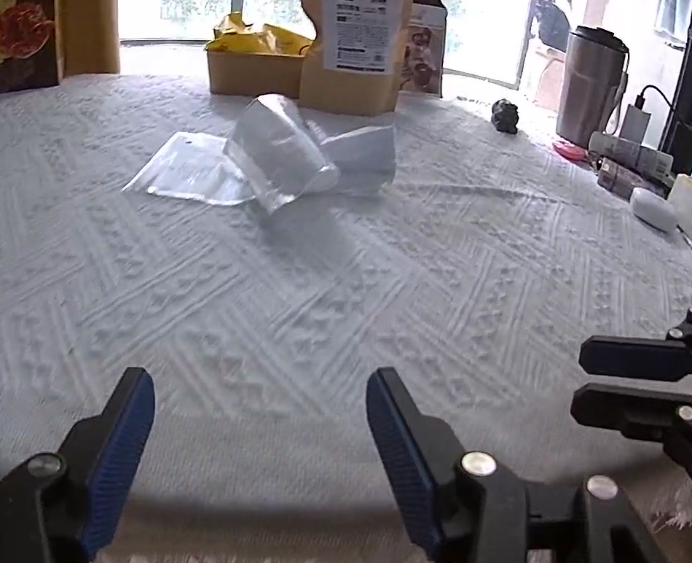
Query: If I'm looking through this camera, how far away is the spot at (x=186, y=392) (centimetres)? Digits only.
Result: 17.0
Query: Report the depth value at the spot at (x=190, y=507). [centimetres] Digits only.
Result: 13.4
Query: does the camera sit more than 3 cm from the spot at (x=426, y=520)
Return a boolean.
Result: True
